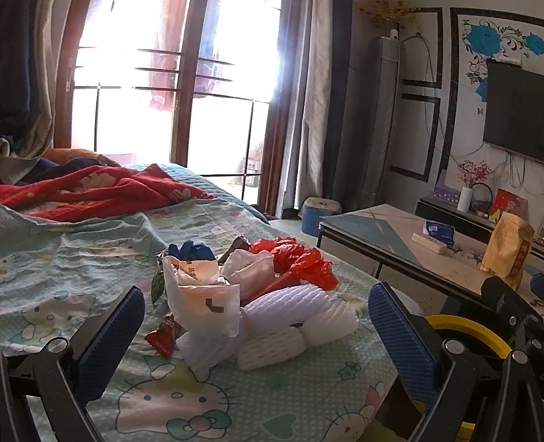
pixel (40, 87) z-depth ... 80.9 cm
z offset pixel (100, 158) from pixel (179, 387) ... 99.5 cm
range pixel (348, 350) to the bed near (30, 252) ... 49.9 cm
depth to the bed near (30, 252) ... 32.5 cm
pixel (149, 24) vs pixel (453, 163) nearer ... pixel (149, 24)
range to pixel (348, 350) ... 27.8 cm
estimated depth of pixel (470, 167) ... 181.4 cm
